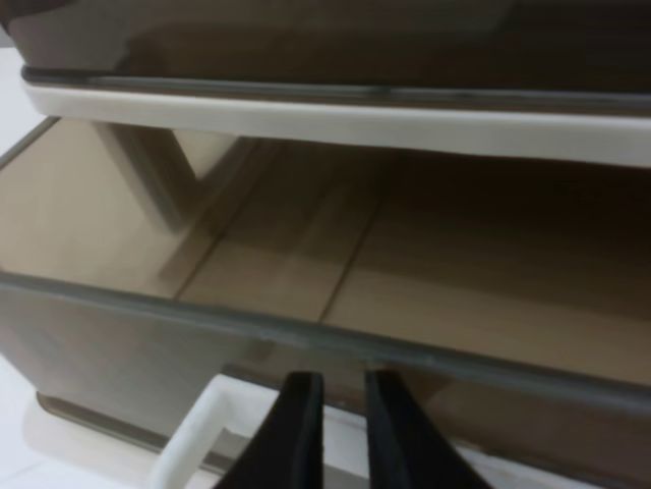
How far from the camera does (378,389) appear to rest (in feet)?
0.35

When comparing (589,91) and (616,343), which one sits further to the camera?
(616,343)

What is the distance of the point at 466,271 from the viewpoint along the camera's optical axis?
0.812 feet

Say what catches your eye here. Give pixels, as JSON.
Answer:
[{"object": "handle", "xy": [196, 440]}]

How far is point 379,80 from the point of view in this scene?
0.15m

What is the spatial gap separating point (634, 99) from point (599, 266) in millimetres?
123

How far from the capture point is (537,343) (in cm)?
21.8

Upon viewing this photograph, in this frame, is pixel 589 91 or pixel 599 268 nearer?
pixel 589 91

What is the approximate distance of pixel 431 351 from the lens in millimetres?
116

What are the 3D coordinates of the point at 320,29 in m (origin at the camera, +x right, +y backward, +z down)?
(-0.001, -0.145, -0.051)

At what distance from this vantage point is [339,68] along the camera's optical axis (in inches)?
5.94

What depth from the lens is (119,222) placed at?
0.25m

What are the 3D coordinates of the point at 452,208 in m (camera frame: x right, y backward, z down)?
(0.057, -0.274, -0.018)

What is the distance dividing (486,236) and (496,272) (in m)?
0.02

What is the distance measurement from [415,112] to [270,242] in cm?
14.6

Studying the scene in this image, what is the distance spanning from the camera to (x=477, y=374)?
112mm

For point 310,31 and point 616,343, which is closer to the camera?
point 310,31
